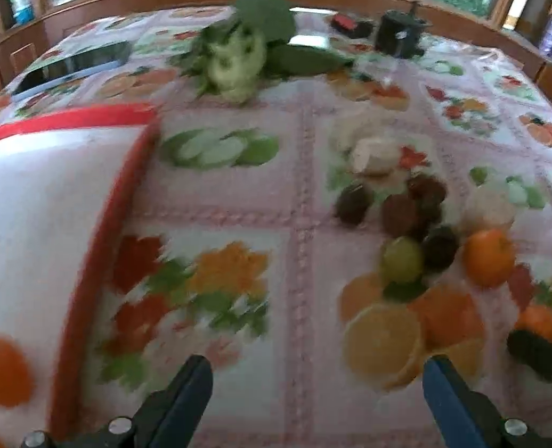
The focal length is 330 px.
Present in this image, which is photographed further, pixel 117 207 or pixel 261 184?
pixel 261 184

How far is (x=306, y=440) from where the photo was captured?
0.12 metres

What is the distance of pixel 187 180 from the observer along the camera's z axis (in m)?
0.21

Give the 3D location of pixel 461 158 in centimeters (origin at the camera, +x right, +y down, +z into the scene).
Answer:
(15.8, -6.2, 24.8)

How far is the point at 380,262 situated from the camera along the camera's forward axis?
0.571ft

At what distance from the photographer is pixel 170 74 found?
0.31 metres

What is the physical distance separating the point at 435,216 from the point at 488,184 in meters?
0.10

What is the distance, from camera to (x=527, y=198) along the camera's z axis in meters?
0.23

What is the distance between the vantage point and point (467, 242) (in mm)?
172

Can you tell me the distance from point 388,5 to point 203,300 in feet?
3.99

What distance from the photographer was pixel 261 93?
0.28 metres

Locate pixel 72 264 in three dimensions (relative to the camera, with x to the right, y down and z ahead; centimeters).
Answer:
(-12.1, 1.9, 16.5)

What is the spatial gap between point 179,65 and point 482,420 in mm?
376

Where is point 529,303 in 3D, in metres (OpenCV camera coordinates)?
(0.165, 0.047, 0.162)

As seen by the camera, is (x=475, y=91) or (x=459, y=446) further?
(x=475, y=91)

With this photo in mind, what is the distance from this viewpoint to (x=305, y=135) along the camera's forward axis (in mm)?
243

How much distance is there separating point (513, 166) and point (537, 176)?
3.1 centimetres

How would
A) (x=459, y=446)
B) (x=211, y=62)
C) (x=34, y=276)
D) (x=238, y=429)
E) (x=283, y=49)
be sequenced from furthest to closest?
1. (x=283, y=49)
2. (x=211, y=62)
3. (x=34, y=276)
4. (x=238, y=429)
5. (x=459, y=446)

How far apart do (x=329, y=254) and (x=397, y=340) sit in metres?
0.06

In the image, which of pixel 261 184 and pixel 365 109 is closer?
pixel 261 184

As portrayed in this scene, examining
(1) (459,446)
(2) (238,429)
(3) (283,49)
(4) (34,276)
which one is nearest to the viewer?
(1) (459,446)

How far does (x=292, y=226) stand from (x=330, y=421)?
108 millimetres

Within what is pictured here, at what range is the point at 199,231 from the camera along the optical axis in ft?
0.60
